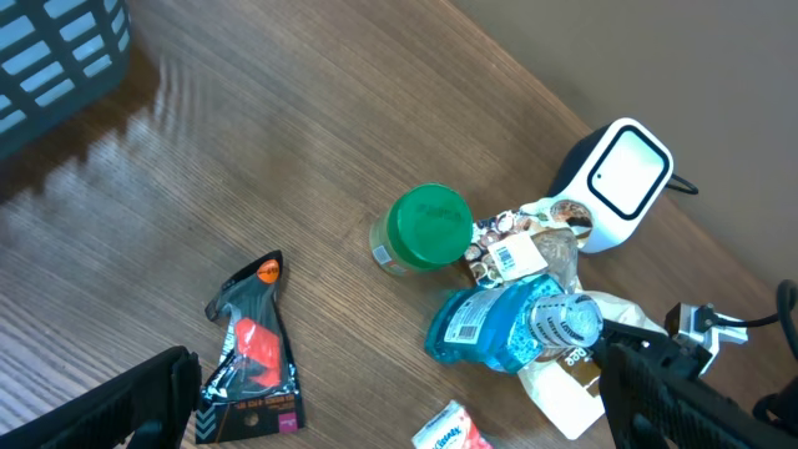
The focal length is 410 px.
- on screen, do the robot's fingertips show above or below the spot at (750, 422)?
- above
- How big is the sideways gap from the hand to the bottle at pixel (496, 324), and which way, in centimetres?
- right 6.8 centimetres
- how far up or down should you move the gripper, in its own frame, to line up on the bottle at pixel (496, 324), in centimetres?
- down 11.2 centimetres
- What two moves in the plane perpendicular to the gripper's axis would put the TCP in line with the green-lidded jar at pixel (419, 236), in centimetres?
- right 1.5 centimetres, then down 7.2 centimetres
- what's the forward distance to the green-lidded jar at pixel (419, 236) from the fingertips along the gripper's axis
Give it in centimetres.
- 20.5 centimetres
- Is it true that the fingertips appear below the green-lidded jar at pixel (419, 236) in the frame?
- yes
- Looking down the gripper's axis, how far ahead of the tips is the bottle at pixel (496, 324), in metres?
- 0.150 metres
